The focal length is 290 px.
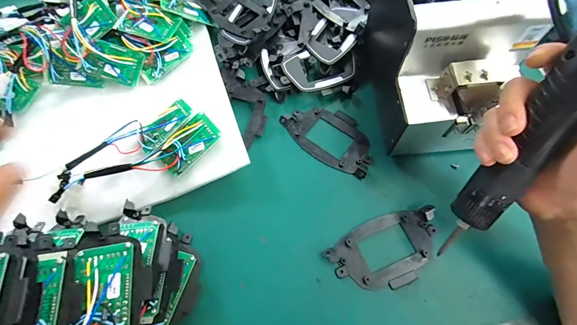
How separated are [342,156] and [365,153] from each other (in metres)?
0.03

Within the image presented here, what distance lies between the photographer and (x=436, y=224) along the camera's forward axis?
1.044 feet

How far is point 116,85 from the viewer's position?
0.41m

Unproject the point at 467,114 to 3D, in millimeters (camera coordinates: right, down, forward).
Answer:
(174, -46, 286)

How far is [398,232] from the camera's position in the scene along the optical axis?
1.051 feet

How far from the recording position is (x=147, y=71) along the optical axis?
0.40 metres

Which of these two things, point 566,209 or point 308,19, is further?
point 308,19

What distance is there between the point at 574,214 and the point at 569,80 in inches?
3.90

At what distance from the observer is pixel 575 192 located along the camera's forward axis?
0.21 m

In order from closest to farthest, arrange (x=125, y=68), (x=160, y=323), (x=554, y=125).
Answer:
1. (x=554, y=125)
2. (x=160, y=323)
3. (x=125, y=68)

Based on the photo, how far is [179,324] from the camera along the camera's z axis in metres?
0.29

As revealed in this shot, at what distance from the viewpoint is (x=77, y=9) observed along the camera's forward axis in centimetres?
39.8

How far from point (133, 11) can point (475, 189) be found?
18.15 inches

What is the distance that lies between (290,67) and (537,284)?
1.174ft

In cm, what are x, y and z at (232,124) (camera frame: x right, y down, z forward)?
(-6.7, -4.5, 35.2)

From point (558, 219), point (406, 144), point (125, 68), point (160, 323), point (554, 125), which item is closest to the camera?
point (554, 125)

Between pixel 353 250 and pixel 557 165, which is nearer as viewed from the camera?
pixel 557 165

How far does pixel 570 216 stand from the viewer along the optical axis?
221 millimetres

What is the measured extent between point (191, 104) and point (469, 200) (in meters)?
0.31

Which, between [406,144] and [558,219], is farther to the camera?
[406,144]

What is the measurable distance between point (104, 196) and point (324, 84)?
11.89 inches

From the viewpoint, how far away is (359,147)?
361 millimetres

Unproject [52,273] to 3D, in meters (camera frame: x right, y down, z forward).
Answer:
(-0.194, 0.091, 0.242)
